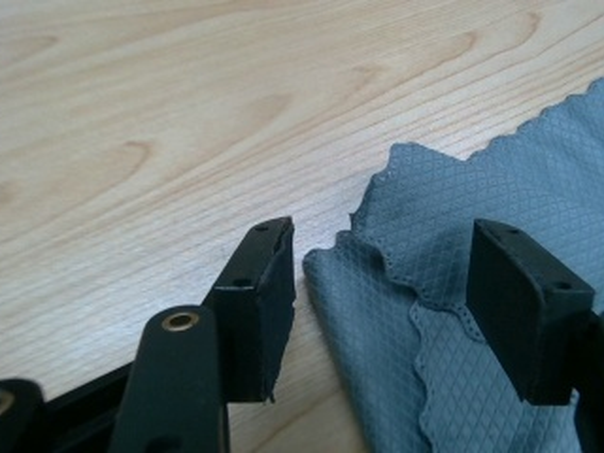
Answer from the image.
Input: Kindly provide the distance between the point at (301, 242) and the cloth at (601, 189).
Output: Close to 0.103 m.
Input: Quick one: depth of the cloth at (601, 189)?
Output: 0.129 m.
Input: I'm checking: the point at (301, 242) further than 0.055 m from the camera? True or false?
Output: true
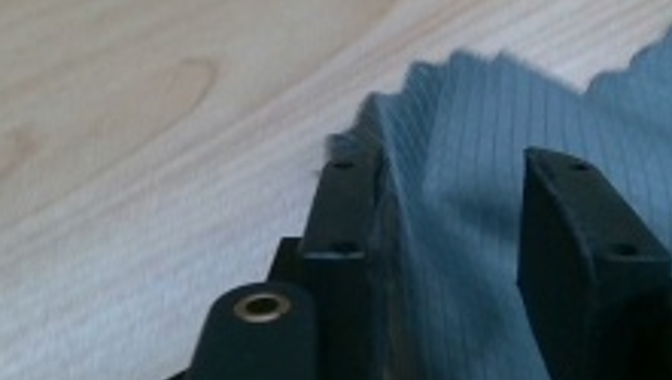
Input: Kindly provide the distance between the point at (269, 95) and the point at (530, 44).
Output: Close to 0.064 m.
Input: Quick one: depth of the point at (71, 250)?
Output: 0.136 m.
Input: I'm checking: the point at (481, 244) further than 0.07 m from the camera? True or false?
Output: true
